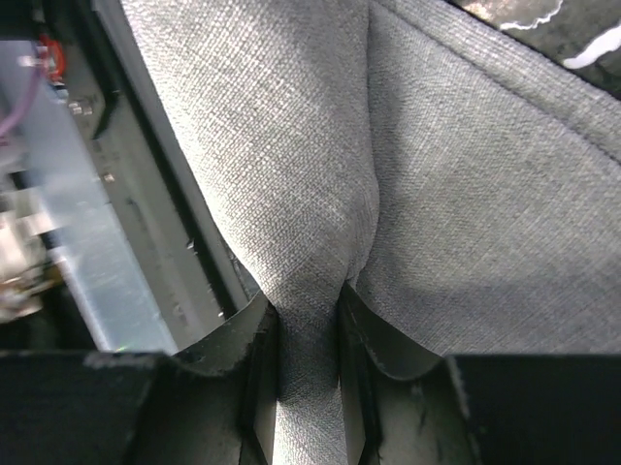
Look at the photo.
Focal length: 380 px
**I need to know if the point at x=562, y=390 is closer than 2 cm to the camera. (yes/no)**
No

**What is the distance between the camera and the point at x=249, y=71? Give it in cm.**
9.6 cm.

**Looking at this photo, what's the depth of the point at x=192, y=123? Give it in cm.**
Somewhere near 10.5 cm.

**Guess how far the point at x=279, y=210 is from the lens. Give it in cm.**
10.5 cm.

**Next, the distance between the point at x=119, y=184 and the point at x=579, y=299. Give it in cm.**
Roughly 30.0 cm.

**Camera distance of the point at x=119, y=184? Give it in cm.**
Looks like 29.3 cm.

